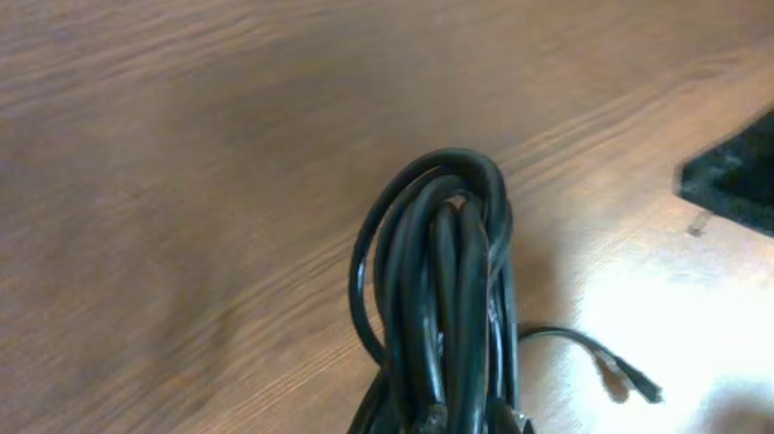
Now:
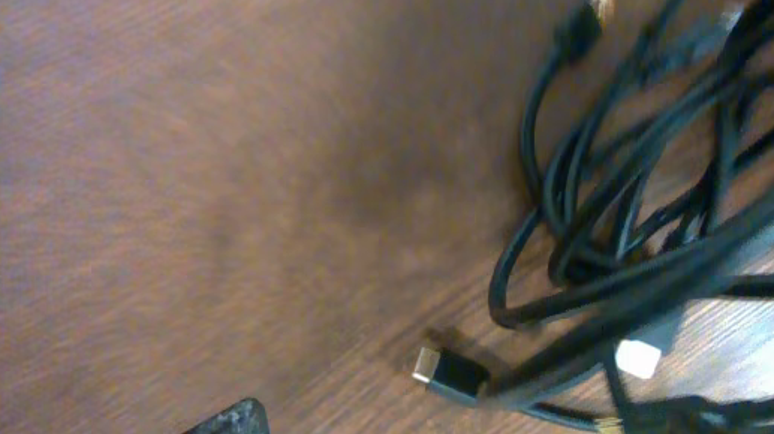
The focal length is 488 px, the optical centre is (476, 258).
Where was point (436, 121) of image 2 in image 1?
[272, 164]
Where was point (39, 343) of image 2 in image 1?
out of view
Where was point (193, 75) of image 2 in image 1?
[74, 112]
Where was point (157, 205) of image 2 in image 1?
[40, 209]
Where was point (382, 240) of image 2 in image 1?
[230, 243]
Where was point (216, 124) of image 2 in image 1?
[95, 151]
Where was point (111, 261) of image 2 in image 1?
out of view
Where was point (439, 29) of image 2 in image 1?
[276, 101]
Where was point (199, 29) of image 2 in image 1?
[80, 77]
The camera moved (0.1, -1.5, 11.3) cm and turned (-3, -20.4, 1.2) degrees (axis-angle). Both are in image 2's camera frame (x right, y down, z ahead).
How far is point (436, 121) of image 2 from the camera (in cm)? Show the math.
In image 1: (272, 164)
Lens distortion: small
With the camera's turn undone = (272, 164) rotated by (3, 20.4, -1.2) degrees = (453, 148)
Disparity in y = 148 - 121 = 27 px
Pixels from centre = 148 - 258 = -110 px
Depth = (focal length * move down - pixels from centre * move ahead) / disparity = (488 * (-1.5) - (-110) * 11.3) / 27 = (-732 - (-1243)) / 27 = 511 / 27 = 18.9 cm
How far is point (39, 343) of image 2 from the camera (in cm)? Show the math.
In image 1: out of view, so can't triangulate
Depth: about 17.1 cm
